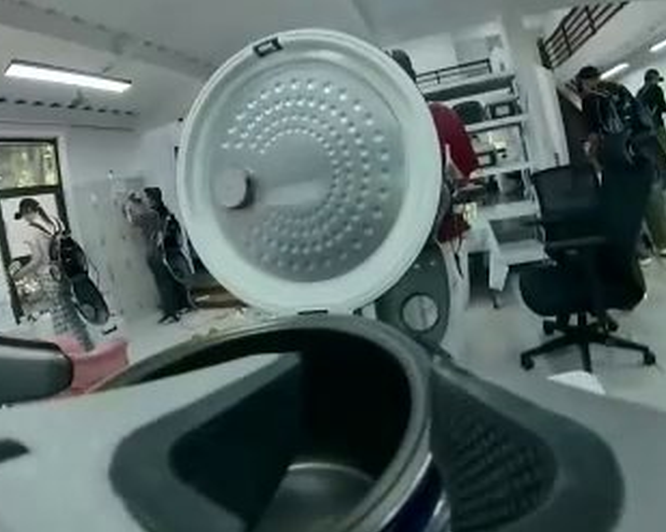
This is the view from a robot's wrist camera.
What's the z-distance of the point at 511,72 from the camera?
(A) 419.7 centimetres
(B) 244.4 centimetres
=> (B)
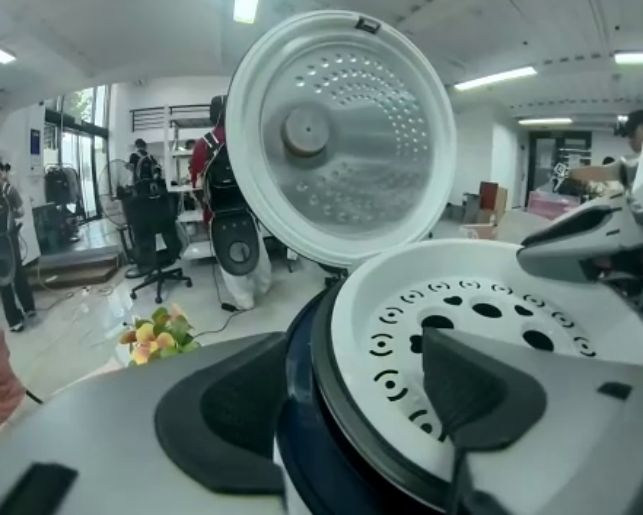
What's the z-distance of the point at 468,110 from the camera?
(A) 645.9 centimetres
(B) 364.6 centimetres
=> (B)
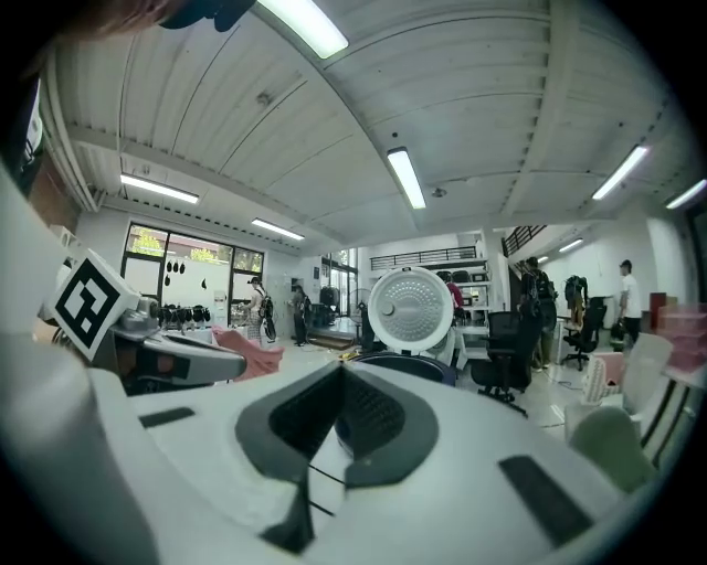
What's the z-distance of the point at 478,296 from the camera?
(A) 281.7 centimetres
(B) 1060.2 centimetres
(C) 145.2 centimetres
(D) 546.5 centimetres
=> (A)
